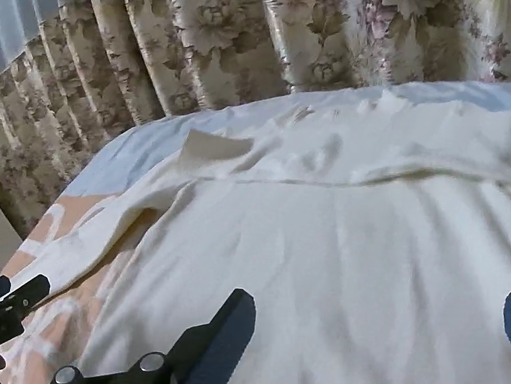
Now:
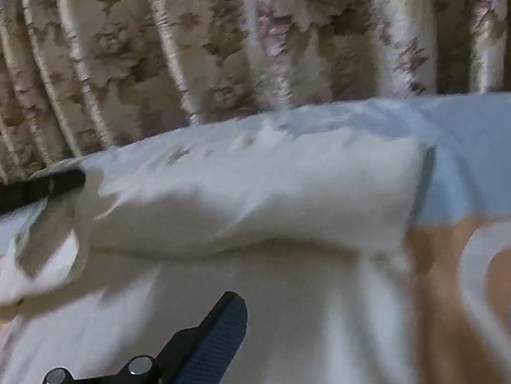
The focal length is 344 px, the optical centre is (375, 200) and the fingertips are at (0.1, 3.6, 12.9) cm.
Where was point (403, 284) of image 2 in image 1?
out of view
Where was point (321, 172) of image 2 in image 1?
[443, 131]
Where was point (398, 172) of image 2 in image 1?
[504, 134]
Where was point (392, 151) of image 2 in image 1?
[497, 119]
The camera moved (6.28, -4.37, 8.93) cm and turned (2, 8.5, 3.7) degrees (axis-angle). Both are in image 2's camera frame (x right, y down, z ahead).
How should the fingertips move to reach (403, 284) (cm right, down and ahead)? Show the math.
Same point in image 1: out of view, so can't triangulate
Depth by eye: about 19.4 cm
Right of the camera = (x - centre x) * depth / focal length = (403 - 375) * 19.4 / 344 = 1.6 cm
Down from the camera = (y - centre y) * depth / focal length = (284 - 200) * 19.4 / 344 = 4.7 cm
Offset = (right, down, depth) - fingertips = (1.6, 4.7, 19.4) - (0.1, 3.6, 12.9) = (1.5, 1.1, 6.5) cm
If I closed now, would that point be between the fingertips? no
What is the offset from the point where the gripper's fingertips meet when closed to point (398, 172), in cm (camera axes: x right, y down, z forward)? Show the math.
Same point in image 1: (504, 134)
Lens distortion: too large to triangulate
Depth by eye: about 28.5 cm
Right of the camera = (x - centre x) * depth / focal length = (398 - 375) * 28.5 / 344 = 1.9 cm
Down from the camera = (y - centre y) * depth / focal length = (172 - 200) * 28.5 / 344 = -2.3 cm
Offset = (right, down, depth) - fingertips = (1.9, -2.3, 28.5) - (0.1, 3.6, 12.9) = (1.8, -5.9, 15.6) cm
If I closed now, would that point be between the fingertips? no
